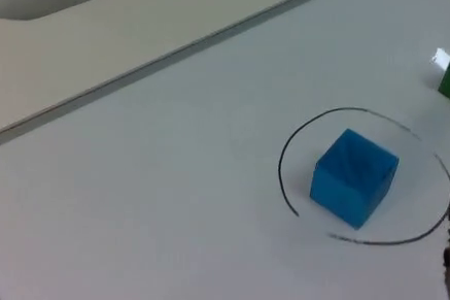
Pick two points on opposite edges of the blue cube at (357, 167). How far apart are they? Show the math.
Physical span ≈ 6.7 cm
Endpoints: (329, 210), (374, 143)
Span in the image = sqrt((374 - 329)^2 + (210 - 143)^2) = 81 px
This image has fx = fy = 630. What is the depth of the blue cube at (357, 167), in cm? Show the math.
Depth = focal length * physical span / span in the image = 630 * 6.7 / 81 = 52.1 cm
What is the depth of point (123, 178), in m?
0.545
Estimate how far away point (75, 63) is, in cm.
64.1
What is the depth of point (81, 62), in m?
0.643
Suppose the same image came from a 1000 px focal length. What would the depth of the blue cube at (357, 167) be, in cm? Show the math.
Depth = focal length * physical span / span in the image = 1000 * 6.7 / 81 = 82.7 cm
